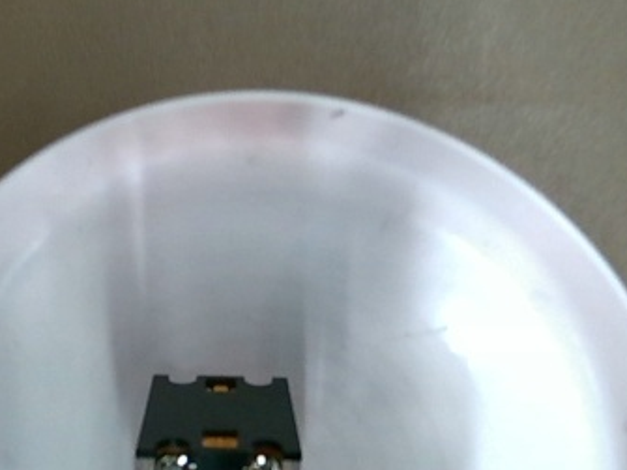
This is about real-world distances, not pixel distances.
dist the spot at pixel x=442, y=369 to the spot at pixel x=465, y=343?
0.8cm.
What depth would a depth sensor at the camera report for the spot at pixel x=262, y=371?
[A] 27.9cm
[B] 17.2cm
B
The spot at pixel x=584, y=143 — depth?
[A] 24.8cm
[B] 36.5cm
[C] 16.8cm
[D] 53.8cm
C
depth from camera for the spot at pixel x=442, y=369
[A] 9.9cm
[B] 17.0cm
B
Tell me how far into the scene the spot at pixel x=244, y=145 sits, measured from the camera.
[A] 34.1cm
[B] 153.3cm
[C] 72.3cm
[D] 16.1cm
D
